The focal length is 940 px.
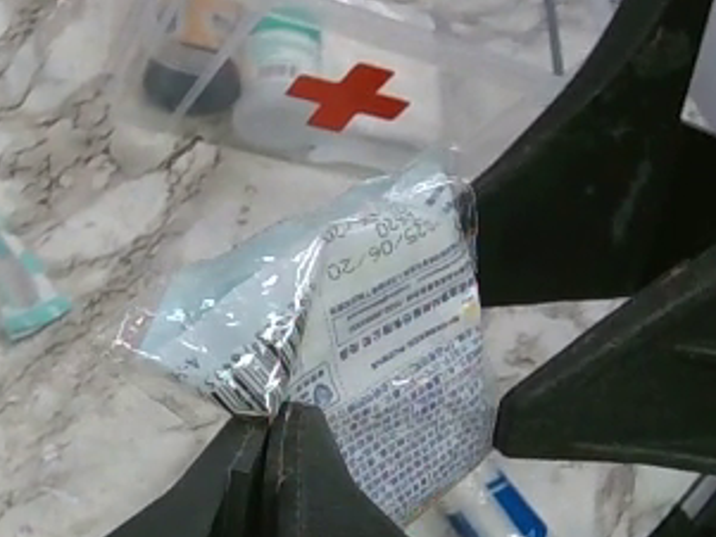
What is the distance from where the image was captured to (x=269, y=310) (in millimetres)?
138

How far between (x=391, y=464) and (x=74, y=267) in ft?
0.905

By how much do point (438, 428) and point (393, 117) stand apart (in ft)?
0.986

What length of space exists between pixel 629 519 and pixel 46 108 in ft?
1.218

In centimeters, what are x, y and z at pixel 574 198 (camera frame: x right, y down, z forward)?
(5.5, -1.8, 24.0)

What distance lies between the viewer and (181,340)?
133mm

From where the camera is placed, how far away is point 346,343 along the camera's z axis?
15.1cm

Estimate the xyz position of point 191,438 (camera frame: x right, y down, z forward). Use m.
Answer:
(-0.073, 0.074, 0.401)

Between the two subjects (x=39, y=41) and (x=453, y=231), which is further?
(x=39, y=41)

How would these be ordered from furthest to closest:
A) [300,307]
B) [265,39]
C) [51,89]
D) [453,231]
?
1. [51,89]
2. [265,39]
3. [453,231]
4. [300,307]

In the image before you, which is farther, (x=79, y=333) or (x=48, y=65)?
(x=48, y=65)

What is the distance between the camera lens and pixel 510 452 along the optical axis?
17.3cm

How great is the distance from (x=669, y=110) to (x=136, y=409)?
0.251 m

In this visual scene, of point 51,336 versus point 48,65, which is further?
point 48,65

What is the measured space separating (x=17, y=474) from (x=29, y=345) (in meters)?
0.053

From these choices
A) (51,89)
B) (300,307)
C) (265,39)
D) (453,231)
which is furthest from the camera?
(51,89)

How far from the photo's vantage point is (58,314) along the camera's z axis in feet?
1.274

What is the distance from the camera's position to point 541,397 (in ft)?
0.555

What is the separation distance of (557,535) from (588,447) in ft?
1.086

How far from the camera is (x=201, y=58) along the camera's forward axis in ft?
1.287

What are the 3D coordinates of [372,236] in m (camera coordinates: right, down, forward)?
(0.002, -0.005, 0.152)

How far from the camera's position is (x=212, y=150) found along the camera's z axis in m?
0.462

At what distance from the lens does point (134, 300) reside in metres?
0.411
